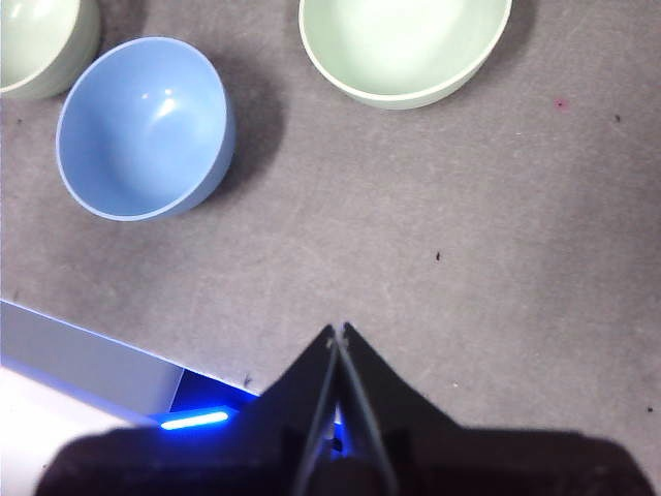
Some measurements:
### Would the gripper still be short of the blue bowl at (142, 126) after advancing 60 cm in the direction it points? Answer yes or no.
no

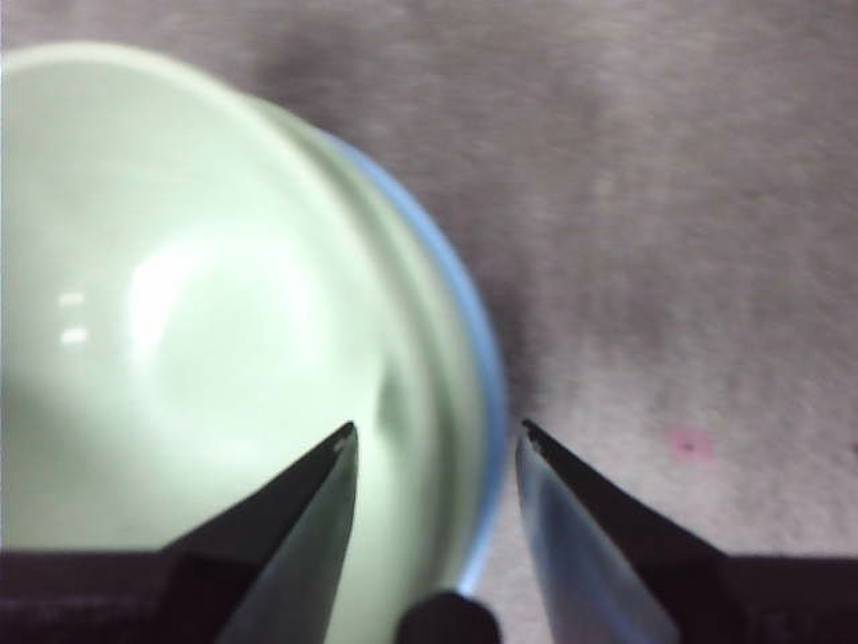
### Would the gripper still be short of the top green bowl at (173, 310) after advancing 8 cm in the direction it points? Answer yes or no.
no

